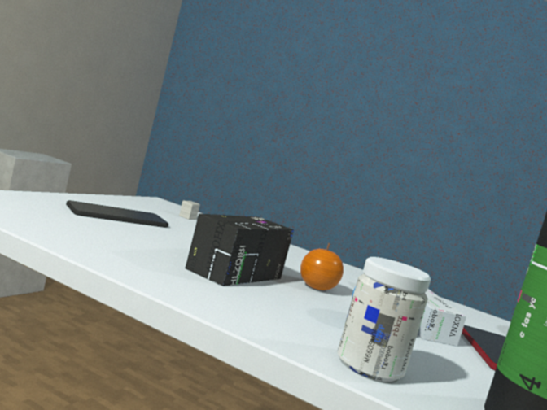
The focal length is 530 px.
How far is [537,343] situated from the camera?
426 millimetres

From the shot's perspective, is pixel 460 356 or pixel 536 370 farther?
pixel 460 356

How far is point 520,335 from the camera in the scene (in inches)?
17.41

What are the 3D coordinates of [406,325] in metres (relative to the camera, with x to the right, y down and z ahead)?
(0.117, 0.106, 0.463)

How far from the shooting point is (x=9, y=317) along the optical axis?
2565mm

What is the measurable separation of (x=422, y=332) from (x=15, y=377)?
192.2 cm

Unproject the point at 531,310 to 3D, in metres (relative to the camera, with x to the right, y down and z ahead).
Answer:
(0.216, 0.088, 0.436)

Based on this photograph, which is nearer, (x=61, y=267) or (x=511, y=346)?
(x=511, y=346)

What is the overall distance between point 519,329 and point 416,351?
0.16 meters

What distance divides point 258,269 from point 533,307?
347 millimetres

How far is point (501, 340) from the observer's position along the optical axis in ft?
2.27

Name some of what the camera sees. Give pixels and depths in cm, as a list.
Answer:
- phone (115,214): 84.8 cm
- block (189,210): 101.4 cm
- jar (383,319): 46.1 cm
- box (238,249): 64.0 cm

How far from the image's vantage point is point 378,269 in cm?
46.8

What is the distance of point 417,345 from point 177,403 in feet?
5.90

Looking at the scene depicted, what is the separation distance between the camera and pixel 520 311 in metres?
0.45

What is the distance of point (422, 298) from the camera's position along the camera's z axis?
0.47 m

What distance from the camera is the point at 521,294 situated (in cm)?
45.8
